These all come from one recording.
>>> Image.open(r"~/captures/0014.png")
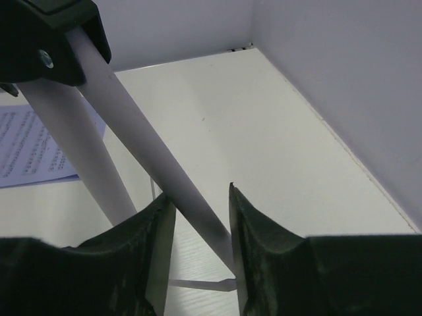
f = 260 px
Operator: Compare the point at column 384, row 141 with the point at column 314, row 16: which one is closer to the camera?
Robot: The point at column 384, row 141
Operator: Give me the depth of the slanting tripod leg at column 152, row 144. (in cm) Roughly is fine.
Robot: Approximately 12 centimetres
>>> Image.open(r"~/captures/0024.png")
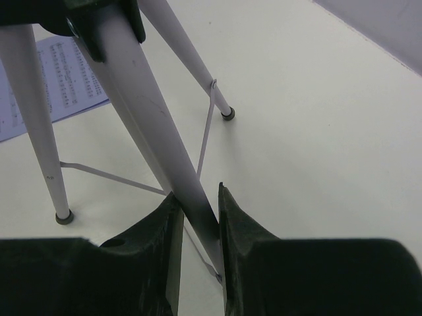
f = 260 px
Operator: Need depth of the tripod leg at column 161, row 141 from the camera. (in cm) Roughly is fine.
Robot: Approximately 10 centimetres
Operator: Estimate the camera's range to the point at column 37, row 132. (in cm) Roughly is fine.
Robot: Approximately 15 centimetres
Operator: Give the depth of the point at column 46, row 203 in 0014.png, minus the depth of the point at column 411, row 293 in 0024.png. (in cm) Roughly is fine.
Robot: 34 centimetres
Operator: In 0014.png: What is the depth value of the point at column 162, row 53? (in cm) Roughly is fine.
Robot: Approximately 65 centimetres
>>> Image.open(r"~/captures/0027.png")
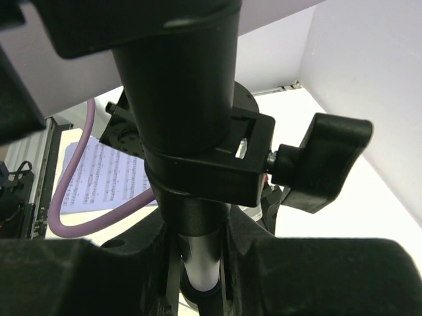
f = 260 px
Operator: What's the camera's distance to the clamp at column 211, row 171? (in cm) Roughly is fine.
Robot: Approximately 7 centimetres
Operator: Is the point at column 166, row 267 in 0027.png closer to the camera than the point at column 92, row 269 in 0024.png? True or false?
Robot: False
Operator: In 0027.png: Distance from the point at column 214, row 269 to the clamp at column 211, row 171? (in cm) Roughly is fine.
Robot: Approximately 8 centimetres
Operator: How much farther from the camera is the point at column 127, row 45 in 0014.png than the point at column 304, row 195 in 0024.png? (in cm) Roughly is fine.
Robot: 28 centimetres
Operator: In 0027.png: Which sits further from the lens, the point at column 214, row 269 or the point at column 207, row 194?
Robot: The point at column 214, row 269
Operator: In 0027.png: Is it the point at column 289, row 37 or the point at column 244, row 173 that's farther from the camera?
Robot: The point at column 289, row 37
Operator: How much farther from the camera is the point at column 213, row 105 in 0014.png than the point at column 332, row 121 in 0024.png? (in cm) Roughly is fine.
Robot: 13 centimetres
